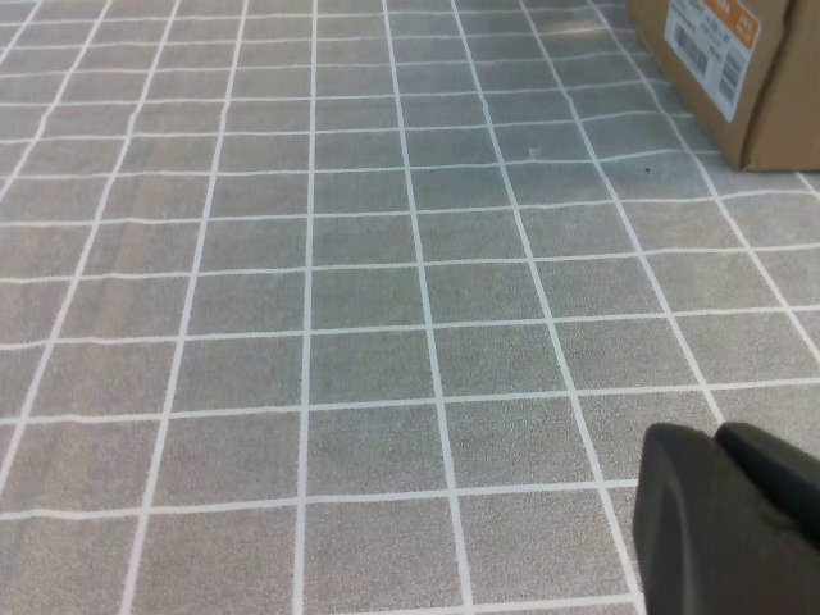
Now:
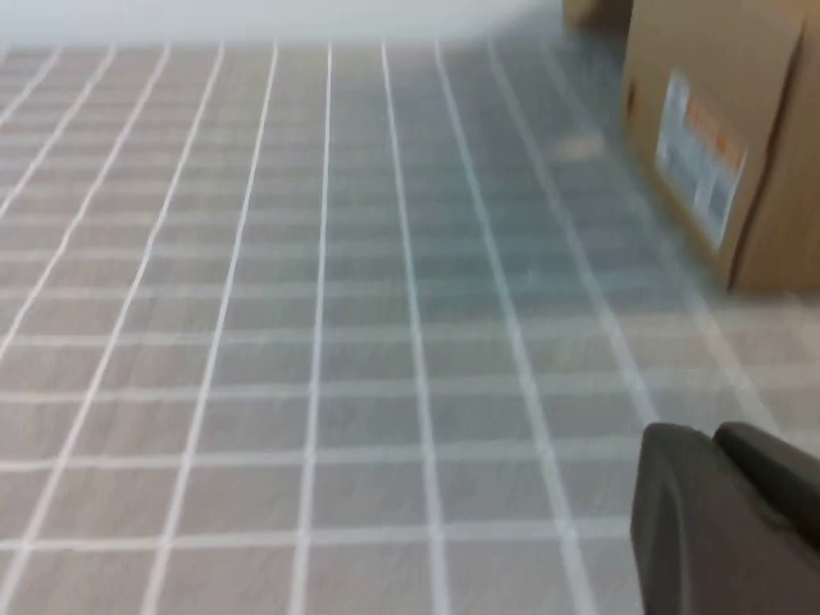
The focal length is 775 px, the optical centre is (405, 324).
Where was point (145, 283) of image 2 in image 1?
[128, 164]
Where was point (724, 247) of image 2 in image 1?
[735, 126]
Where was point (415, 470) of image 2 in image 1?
[413, 350]
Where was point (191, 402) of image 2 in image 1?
[180, 285]
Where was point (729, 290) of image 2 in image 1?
[740, 171]
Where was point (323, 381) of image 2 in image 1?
[317, 263]
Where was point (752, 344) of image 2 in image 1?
[761, 222]
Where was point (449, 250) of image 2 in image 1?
[446, 131]
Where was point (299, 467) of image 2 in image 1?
[294, 347]
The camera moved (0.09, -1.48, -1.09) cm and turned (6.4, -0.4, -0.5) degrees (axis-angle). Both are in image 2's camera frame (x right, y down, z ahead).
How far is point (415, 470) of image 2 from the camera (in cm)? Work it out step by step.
Same point in image 1: (413, 350)
Lens distortion: small
Without the rotation = (413, 350) rotated by (-6.4, 0.4, 0.5) degrees = (418, 437)
Disparity in y = 437 - 470 = -33 px
Pixels from centre = 437 - 324 = 113 px
Depth = (focal length * move down - pixels from centre * move ahead) / disparity = (775 * (-1.48) - 113 * (-1.09)) / (-33) = (-1147 - (-123.17)) / (-33) = -1023.83 / (-33) = 31.0 cm
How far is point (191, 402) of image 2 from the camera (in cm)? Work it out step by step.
Same point in image 1: (180, 285)
Lens distortion: small
Without the rotation = (180, 285) rotated by (-6.4, 0.4, 0.5) degrees = (186, 370)
Disparity in y = 370 - 402 = -32 px
Pixels from centre = 370 - 324 = 46 px
Depth = (focal length * move down - pixels from centre * move ahead) / disparity = (775 * (-1.48) - 46 * (-1.09)) / (-32) = (-1147 - (-50.14)) / (-32) = -1096.86 / (-32) = 34.3 cm
